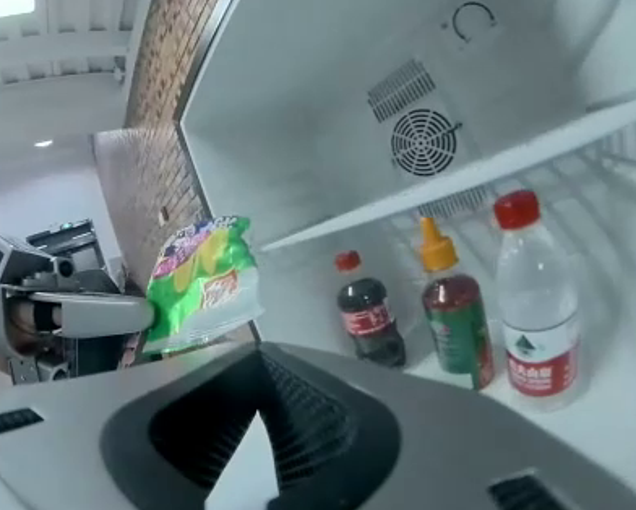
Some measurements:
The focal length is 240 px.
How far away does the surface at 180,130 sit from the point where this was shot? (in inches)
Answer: 10.4 inches
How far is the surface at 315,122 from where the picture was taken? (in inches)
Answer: 14.3 inches
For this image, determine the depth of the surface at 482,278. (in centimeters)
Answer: 30.1 centimeters
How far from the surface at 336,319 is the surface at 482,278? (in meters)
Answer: 0.205 meters
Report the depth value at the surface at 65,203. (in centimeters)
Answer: 309.2 centimeters
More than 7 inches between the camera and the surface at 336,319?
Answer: yes
